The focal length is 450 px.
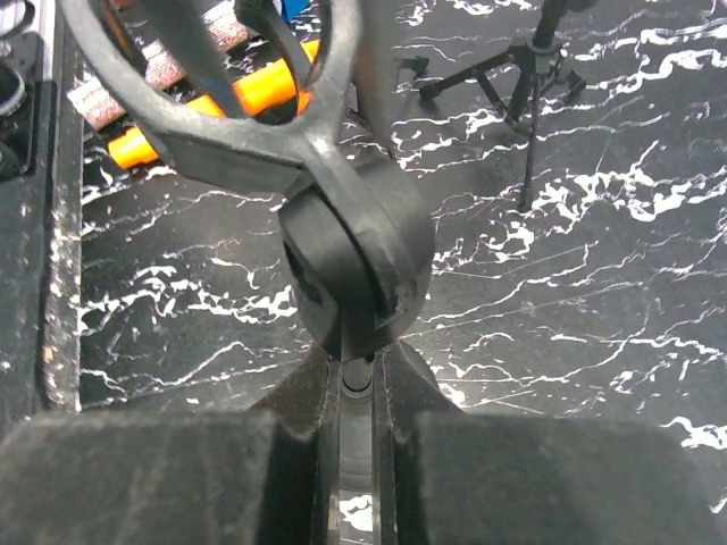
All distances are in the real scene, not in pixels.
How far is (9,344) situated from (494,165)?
451 millimetres

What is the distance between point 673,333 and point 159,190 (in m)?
0.461

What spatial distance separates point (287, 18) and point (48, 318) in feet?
1.276

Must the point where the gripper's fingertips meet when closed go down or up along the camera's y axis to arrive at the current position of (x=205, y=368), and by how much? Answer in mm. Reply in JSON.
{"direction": "down", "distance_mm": 53}

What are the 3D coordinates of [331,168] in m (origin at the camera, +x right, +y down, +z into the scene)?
(-0.005, -0.018, 0.074)

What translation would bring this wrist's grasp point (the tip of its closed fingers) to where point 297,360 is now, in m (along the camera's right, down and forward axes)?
(-0.051, 0.046, 0.203)

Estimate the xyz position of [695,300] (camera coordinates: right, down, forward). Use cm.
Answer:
(27.1, 1.9, 36.0)

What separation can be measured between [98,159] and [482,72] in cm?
37.4

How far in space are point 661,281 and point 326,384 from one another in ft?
1.225

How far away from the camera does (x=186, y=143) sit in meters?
0.072

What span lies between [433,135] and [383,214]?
1.264 ft

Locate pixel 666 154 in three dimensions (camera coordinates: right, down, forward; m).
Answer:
(0.284, -0.115, 0.414)

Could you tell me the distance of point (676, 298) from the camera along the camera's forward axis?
1.184 feet

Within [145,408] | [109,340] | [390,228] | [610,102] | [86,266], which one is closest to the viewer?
[390,228]

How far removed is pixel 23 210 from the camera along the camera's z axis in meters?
0.418

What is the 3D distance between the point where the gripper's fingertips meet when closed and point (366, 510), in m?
0.216

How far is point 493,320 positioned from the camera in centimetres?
35.9

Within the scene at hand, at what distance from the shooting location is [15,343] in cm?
36.8

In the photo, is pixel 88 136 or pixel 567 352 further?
pixel 88 136

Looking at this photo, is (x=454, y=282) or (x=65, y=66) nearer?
(x=454, y=282)

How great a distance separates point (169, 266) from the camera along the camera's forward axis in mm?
388

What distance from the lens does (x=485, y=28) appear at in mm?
484

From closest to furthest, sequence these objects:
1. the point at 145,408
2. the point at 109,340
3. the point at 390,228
1. the point at 390,228
2. the point at 145,408
3. the point at 109,340

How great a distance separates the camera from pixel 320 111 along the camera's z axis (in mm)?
77

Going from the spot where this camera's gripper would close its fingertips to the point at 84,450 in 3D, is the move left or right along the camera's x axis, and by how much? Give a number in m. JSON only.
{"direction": "left", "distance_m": 0.019}

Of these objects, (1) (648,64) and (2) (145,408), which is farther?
(1) (648,64)

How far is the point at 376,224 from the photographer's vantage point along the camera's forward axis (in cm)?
7.2
